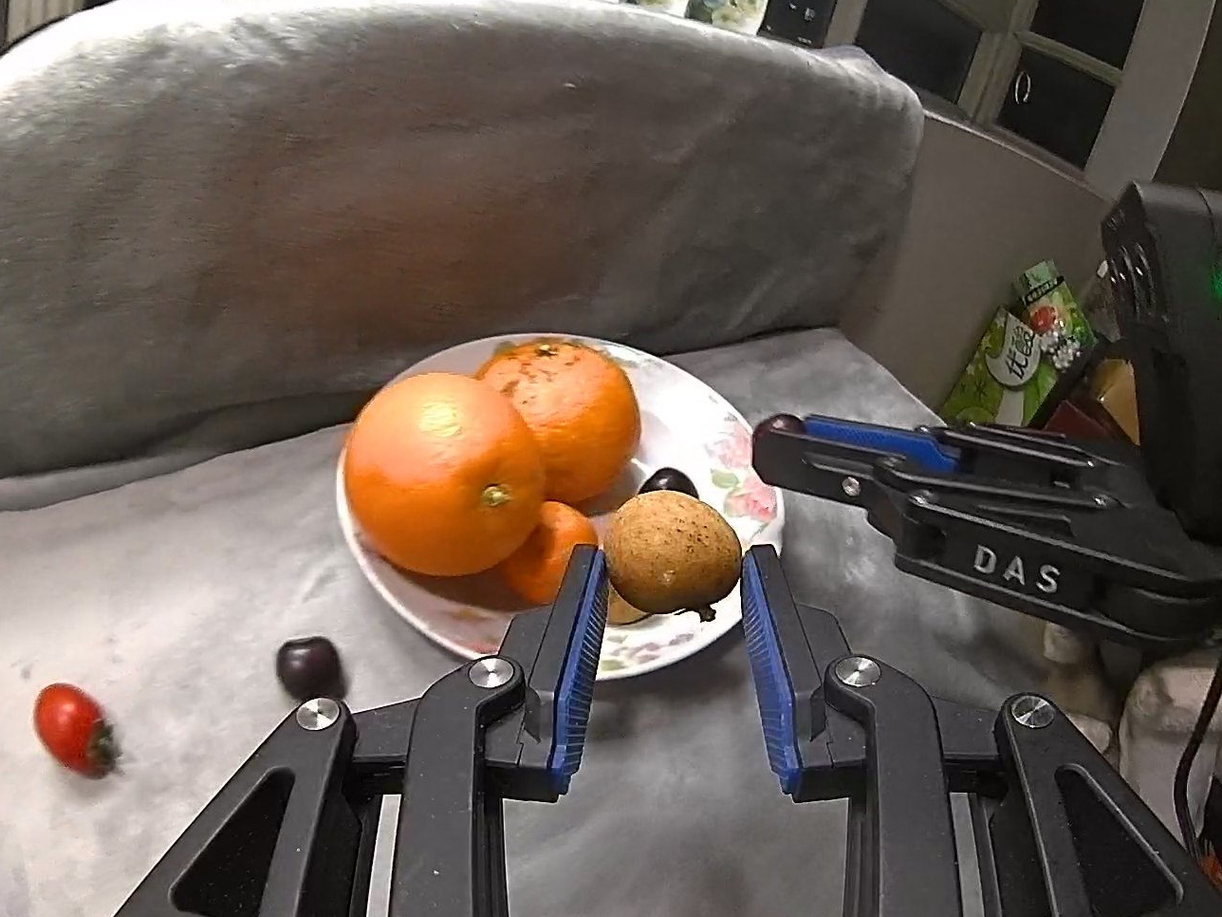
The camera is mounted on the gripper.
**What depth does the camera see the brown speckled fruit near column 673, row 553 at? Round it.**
11 cm.

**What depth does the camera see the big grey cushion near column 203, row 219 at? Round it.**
15 cm.

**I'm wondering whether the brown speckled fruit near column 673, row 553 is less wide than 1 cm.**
No.

